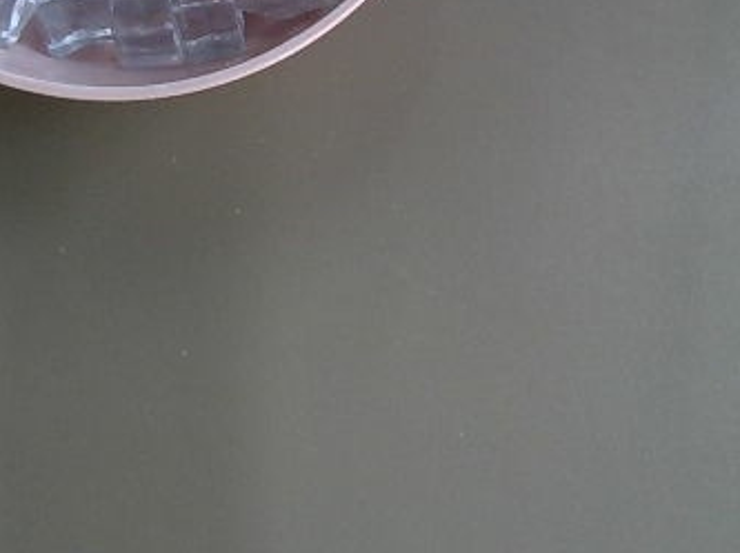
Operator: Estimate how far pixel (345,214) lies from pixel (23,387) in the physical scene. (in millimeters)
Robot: It's about 133 mm.
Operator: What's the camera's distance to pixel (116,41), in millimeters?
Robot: Approximately 322 mm.
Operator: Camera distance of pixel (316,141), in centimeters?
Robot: Roughly 37 cm.
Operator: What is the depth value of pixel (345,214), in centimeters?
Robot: The depth is 37 cm.
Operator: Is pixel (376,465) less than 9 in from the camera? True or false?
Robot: False
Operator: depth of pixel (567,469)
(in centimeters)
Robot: Depth: 38 cm.
